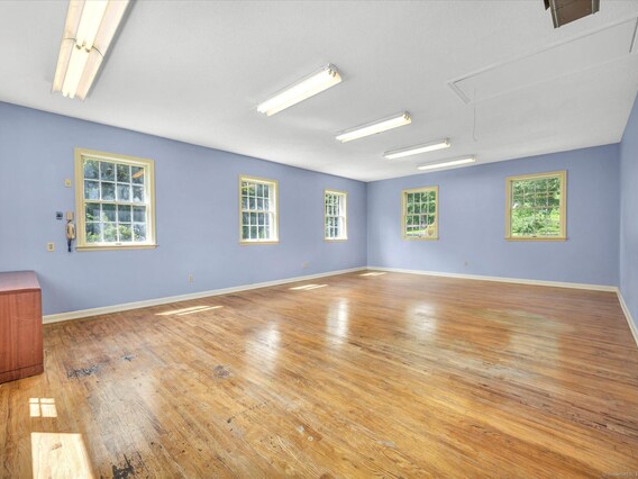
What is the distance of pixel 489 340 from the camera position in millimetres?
3271

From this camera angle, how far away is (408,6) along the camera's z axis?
212 cm

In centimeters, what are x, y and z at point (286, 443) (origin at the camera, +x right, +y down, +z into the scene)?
(-18, 113, 161)

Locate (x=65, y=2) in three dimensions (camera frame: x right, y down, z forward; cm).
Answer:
(-180, -168, 198)

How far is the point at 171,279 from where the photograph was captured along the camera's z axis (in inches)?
192

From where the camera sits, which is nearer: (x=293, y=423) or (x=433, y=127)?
(x=293, y=423)

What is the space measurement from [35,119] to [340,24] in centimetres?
407

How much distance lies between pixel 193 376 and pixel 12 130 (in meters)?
3.89

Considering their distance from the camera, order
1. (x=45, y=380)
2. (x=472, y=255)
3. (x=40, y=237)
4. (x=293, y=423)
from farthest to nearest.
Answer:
1. (x=472, y=255)
2. (x=40, y=237)
3. (x=45, y=380)
4. (x=293, y=423)

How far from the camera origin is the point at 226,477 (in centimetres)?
137

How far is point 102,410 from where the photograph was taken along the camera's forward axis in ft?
6.08

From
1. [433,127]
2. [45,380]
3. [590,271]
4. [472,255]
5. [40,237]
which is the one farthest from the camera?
[472,255]

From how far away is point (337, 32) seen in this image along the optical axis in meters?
2.35

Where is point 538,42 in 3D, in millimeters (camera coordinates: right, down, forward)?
(1851, -1670, 2590)

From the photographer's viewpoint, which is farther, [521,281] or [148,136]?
[521,281]

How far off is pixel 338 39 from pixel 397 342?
115 inches

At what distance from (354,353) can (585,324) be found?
10.3 ft

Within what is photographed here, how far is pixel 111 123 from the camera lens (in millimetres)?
4123

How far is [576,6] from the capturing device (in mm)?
1836

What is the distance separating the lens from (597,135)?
528 centimetres

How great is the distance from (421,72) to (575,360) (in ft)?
10.0

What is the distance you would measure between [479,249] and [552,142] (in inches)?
107

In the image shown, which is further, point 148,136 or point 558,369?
point 148,136
